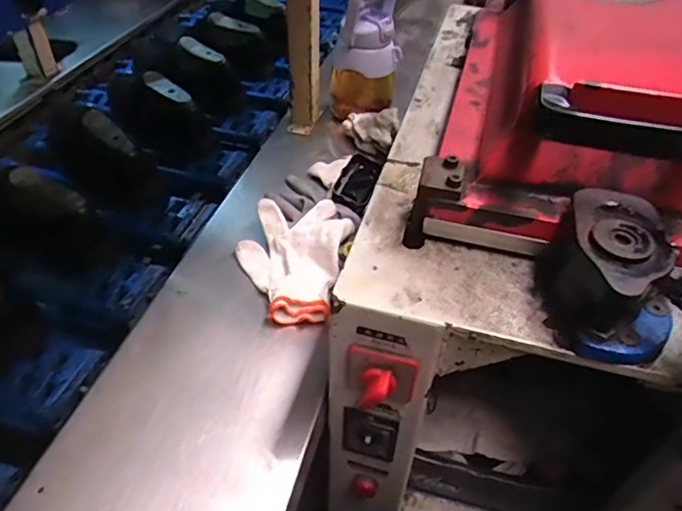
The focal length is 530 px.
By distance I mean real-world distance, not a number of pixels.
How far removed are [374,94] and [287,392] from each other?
22.33 inches

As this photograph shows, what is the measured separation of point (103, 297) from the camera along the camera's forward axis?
0.655 meters

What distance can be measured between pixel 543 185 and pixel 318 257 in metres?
0.298

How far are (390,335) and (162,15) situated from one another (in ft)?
4.205

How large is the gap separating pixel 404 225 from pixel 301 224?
23.7 centimetres

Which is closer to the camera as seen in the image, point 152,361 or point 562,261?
point 562,261

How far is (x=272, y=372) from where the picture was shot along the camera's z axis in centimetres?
55.5

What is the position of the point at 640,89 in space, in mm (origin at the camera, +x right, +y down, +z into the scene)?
(230, -128, 407)

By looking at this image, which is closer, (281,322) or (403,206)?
(403,206)

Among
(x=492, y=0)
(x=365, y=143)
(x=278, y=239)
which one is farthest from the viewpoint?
(x=492, y=0)

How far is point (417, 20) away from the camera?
4.135 feet

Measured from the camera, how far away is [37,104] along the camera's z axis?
1.029 meters

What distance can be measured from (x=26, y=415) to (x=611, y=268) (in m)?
0.555

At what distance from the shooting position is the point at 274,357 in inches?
22.34

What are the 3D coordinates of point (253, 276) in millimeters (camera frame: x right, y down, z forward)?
(-107, 25, 647)

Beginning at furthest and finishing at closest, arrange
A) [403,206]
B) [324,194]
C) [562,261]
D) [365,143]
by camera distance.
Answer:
[365,143]
[324,194]
[403,206]
[562,261]

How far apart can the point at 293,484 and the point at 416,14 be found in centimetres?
119.8

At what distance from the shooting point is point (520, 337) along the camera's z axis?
0.401m

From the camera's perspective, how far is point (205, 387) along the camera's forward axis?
0.543 metres

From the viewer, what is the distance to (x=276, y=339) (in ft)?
1.912

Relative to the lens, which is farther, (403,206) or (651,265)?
(403,206)

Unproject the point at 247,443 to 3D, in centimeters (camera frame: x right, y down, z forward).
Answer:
(-8.9, 17.8, 50.2)

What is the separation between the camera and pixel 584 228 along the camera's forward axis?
0.383 meters
